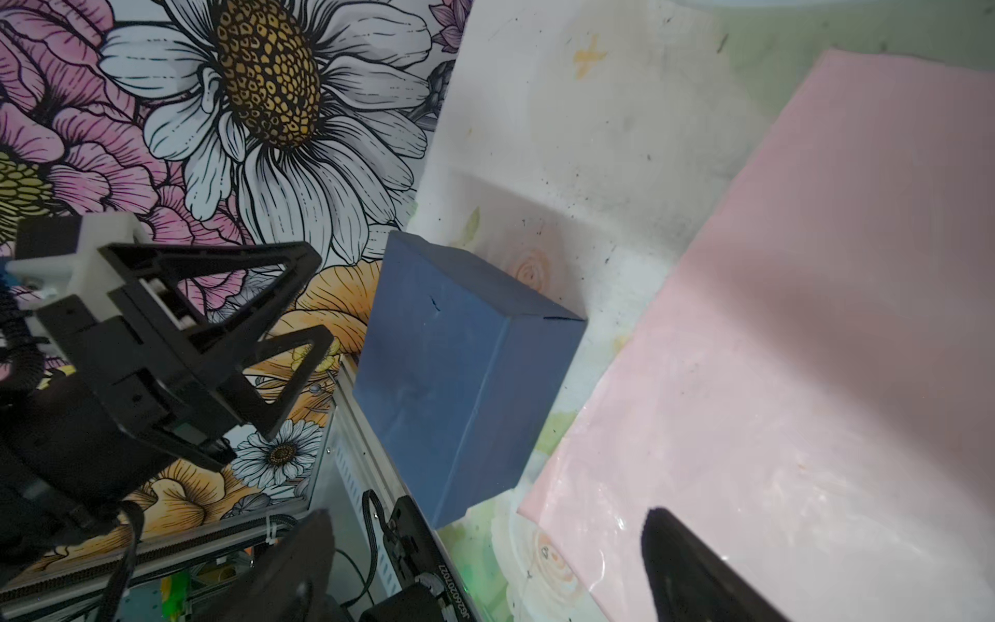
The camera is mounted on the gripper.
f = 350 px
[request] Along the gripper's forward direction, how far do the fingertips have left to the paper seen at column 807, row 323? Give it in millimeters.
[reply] 66 millimeters
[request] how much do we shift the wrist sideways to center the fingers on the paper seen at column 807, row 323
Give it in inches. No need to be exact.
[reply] 5 inches right
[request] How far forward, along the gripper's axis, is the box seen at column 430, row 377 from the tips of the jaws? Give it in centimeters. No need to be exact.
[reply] 11 centimeters
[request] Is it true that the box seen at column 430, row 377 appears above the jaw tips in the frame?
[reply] yes
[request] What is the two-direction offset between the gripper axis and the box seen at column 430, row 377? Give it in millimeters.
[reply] 32 millimeters left, 29 millimeters down
